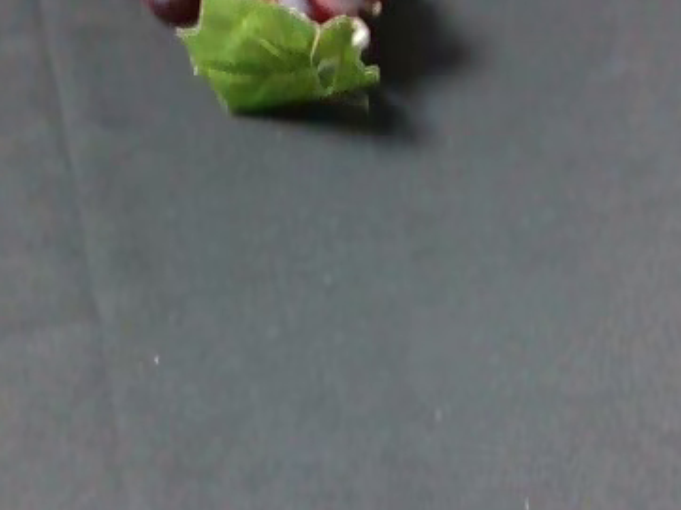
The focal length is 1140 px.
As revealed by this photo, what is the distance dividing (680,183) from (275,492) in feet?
0.588

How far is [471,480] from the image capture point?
14.43 inches

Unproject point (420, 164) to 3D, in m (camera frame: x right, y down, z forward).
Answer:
(0.029, -0.032, 0.408)

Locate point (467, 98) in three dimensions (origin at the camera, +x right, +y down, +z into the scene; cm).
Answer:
(4.6, -5.7, 41.8)

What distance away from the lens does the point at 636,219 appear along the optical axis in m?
0.401

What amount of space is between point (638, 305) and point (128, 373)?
0.571 feet

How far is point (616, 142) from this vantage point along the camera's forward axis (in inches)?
16.22

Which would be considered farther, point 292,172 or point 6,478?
point 292,172

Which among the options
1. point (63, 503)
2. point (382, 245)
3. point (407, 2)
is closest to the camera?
point (63, 503)

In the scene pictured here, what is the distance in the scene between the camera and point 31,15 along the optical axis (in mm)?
429

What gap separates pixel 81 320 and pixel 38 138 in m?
0.071

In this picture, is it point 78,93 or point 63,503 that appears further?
point 78,93

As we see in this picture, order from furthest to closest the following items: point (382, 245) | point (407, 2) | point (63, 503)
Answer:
point (407, 2), point (382, 245), point (63, 503)

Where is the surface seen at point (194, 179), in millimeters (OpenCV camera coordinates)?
(-52, -27, 406)

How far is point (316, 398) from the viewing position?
1.235 feet

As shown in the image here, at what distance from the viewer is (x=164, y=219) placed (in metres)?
0.400

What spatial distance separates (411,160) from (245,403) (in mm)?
106

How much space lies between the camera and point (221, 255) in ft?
1.296

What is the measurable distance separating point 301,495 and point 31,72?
18.3 cm

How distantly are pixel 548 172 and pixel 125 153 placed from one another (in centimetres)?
15.1

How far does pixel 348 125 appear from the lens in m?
0.414

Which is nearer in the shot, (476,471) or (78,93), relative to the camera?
(476,471)

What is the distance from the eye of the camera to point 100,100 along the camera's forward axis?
416 millimetres
